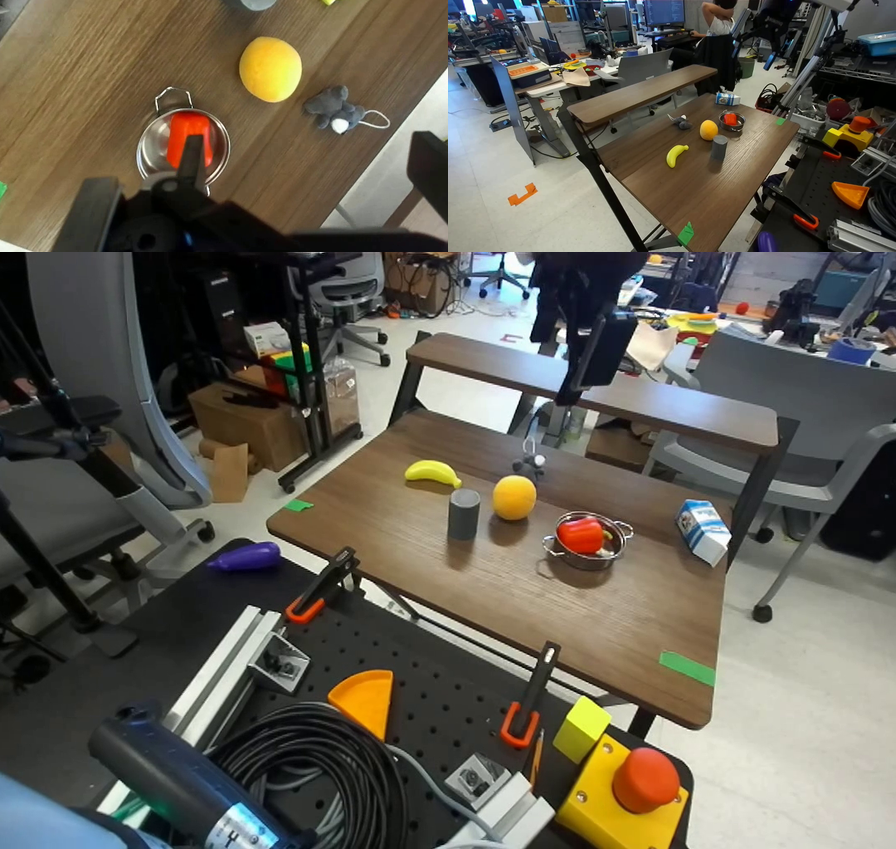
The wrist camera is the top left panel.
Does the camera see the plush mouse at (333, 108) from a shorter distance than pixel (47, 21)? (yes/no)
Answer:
No.
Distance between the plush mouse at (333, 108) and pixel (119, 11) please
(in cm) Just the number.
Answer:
24.4
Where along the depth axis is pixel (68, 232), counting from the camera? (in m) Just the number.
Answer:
0.097
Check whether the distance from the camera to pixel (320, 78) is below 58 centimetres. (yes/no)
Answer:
Yes.
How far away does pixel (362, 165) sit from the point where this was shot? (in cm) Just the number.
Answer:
51.4
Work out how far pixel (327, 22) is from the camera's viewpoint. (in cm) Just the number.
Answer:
42.3
